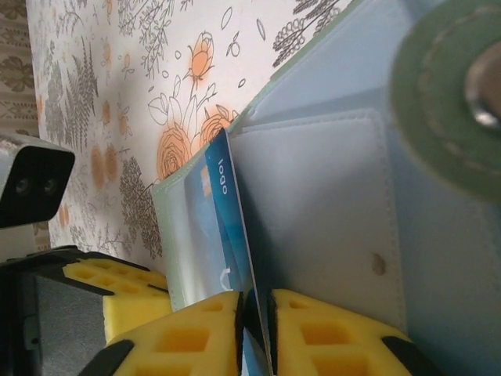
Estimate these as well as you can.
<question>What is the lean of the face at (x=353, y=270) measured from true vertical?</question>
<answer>89 deg</answer>
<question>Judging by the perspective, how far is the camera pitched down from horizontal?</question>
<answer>40 deg</answer>
